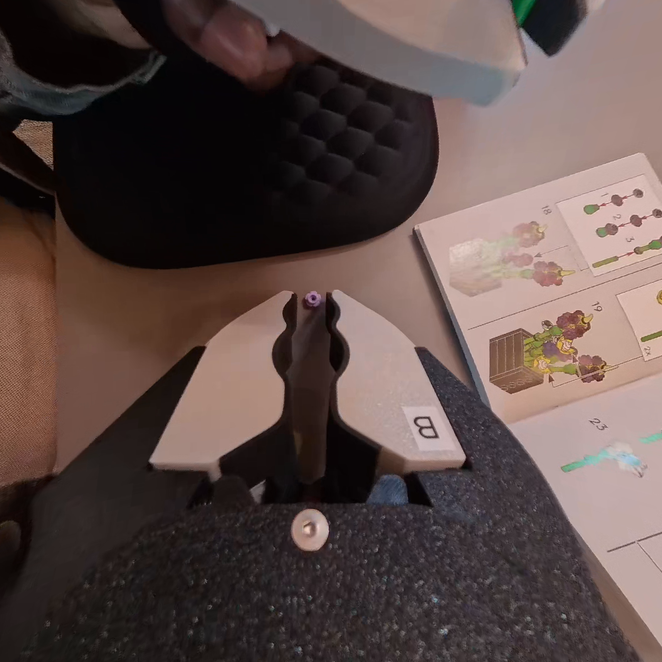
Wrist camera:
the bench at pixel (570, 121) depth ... 6.3 in
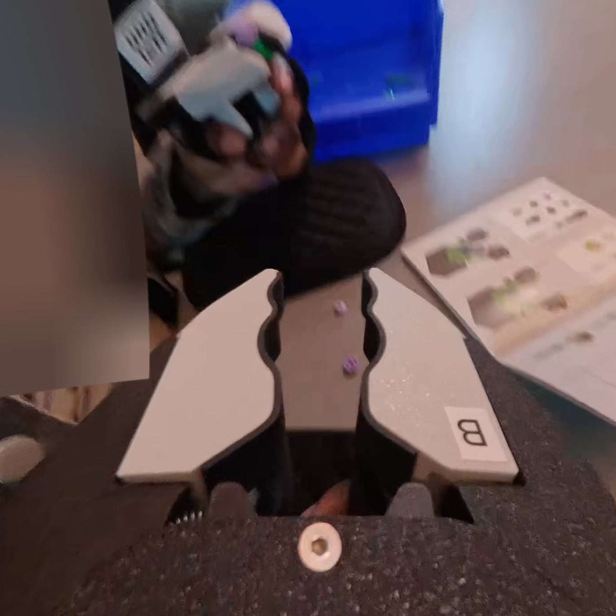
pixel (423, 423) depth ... 2.8 in
